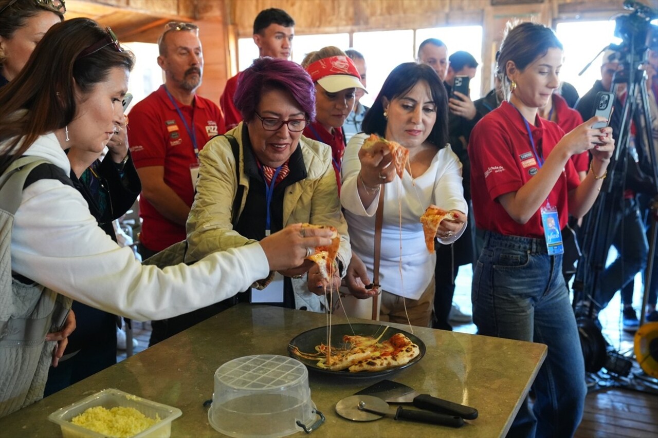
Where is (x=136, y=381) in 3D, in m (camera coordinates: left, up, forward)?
(0.44, -0.38, 1.38)

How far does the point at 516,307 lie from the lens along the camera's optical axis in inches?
79.2

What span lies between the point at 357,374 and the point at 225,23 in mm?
6628

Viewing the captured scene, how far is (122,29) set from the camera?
6.68 metres

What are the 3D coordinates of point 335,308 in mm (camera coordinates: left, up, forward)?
(-23, -323, 2145)

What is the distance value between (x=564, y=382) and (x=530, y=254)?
0.48 m

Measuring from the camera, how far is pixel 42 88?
122 centimetres

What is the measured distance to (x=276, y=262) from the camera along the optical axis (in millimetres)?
1354

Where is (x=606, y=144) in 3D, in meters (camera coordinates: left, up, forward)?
(-0.97, 0.26, 2.09)

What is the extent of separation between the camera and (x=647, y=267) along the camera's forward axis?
3037 millimetres

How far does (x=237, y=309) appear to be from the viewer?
188cm

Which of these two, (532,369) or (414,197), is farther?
(414,197)

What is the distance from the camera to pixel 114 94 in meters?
1.33

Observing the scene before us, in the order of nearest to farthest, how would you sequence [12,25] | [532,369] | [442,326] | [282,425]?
[282,425]
[532,369]
[12,25]
[442,326]

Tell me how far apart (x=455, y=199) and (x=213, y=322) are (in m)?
0.90

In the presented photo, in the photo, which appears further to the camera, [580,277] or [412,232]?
[580,277]

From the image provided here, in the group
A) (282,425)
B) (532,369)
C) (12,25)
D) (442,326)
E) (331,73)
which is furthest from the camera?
(442,326)

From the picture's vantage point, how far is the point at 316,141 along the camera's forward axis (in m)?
2.15

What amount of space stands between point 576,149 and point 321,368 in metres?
1.17

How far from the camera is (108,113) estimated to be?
131cm

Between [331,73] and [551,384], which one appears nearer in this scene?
[551,384]

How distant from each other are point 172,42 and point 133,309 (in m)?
2.19

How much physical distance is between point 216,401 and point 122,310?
10.4 inches
